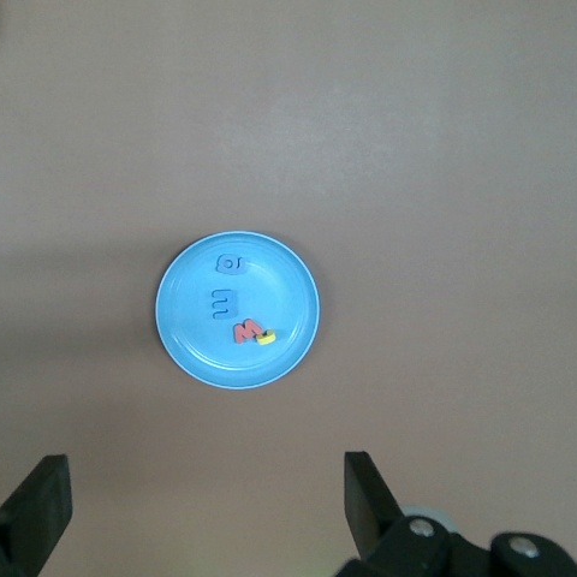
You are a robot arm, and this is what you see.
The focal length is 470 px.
<question>Along the approach direction, how far must the gripper still advance to reach the blue plate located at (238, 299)? Answer in a sentence.</question>
<answer>Projected onto the approach axis, the distance from the fingertips to the blue plate comes to 42.0 centimeters.</answer>
<question>In a straight line, how far is the small red toy letter from the fingertips? Answer in a sentence.</question>
<answer>Measured from the fingertips, the small red toy letter is 42.5 centimeters away.</answer>
<question>Do you need to move left to be aligned with the blue plate?</question>
<answer>no</answer>
